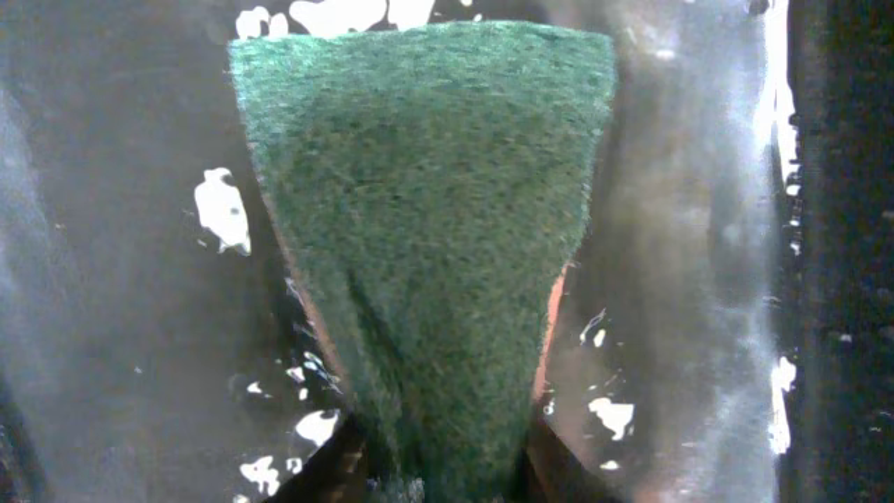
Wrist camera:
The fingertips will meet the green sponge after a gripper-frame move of 3 mm to the left, 57 mm up and 14 mm forward.
